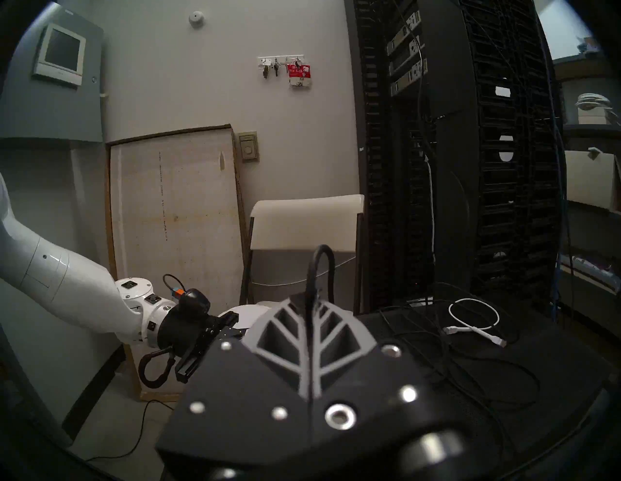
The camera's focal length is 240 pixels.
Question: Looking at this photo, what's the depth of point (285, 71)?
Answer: 41.4 in

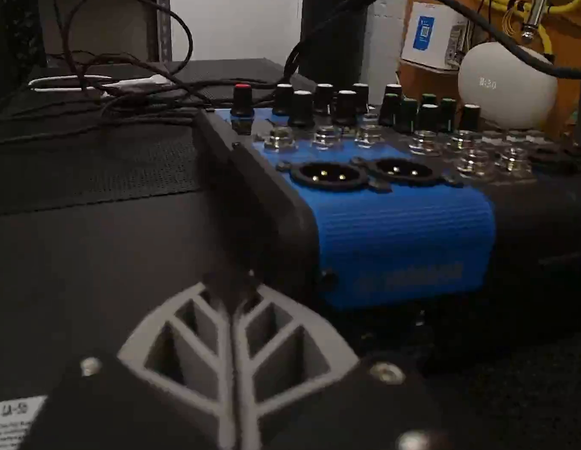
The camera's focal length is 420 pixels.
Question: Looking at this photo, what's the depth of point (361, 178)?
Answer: 4.7 in

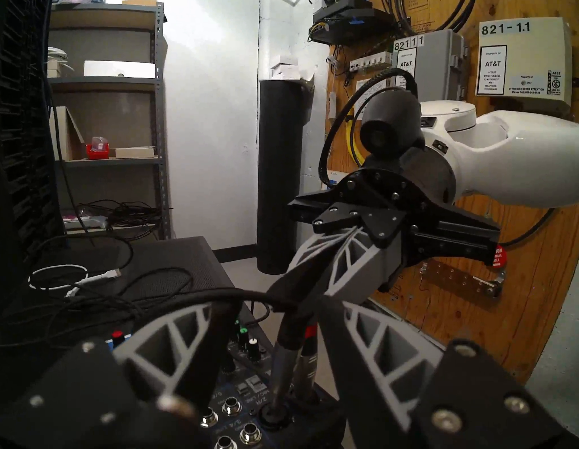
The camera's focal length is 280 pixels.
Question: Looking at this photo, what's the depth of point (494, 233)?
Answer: 6.0 in

